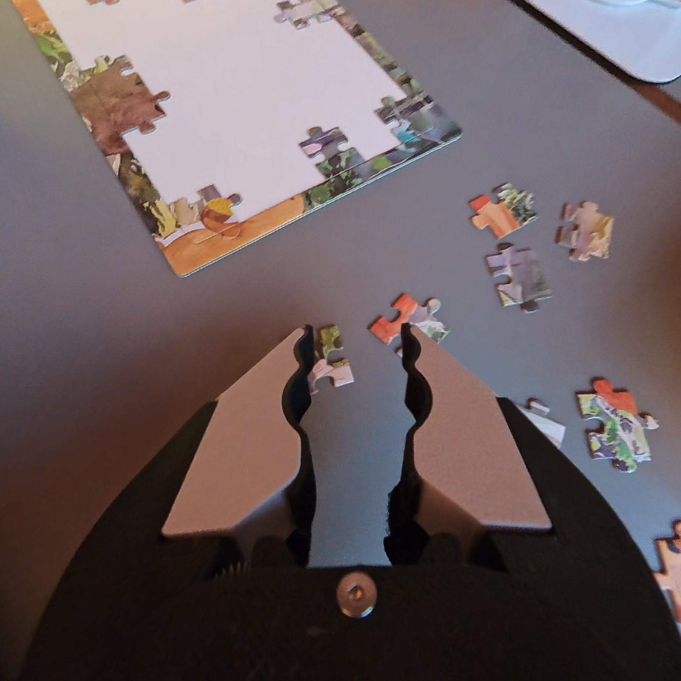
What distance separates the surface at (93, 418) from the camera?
175 millimeters
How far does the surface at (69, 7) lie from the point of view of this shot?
288 millimeters
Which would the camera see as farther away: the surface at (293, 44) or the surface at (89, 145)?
the surface at (293, 44)
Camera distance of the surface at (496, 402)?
89 millimeters
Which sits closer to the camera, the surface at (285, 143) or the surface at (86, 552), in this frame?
the surface at (86, 552)
